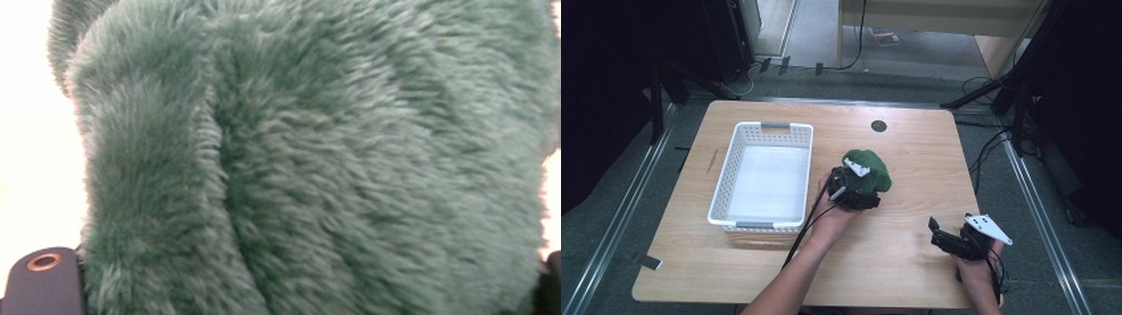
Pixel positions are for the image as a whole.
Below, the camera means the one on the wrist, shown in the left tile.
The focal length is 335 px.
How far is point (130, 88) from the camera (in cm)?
6.6
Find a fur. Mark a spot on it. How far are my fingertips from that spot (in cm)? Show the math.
Where the fingertips would meet: pixel (282, 206), depth ≈ 11.4 cm
Fur: pixel (312, 192), depth ≈ 5.5 cm
Ahead = object depth - fingertip depth = 5.5 - 11.4 = -5.9 cm
Right of the fingertips ≈ 0.0 cm
Down from the fingertips ≈ -0.6 cm
Distance = √(ahead² + right² + down²) = √((-5.9)² + 0.0² + (-0.6)²) = 5.9 cm
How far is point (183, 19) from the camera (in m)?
0.064
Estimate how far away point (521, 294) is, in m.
0.063
